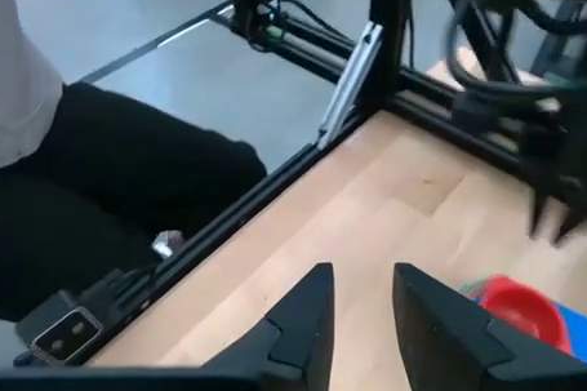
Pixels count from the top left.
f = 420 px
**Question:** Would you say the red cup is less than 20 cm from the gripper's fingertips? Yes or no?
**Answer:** no

